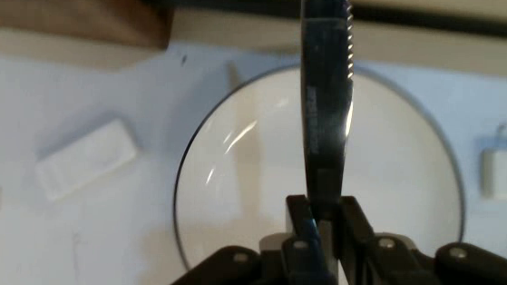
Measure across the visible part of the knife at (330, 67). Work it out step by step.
True span ~ 1.4 cm
Edge pixels: (301, 67), (352, 67)
Apparent span = 352 - 301 = 51 px
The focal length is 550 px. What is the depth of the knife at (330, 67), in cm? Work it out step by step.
Depth = focal length * true span / apparent span = 550 * 1.4 / 51 = 15.1 cm
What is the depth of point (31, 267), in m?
0.408
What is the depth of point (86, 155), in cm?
39.0
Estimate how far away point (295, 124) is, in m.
0.375
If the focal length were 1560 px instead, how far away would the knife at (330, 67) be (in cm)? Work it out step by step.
Depth = focal length * true span / apparent span = 1560 * 1.4 / 51 = 42.8 cm
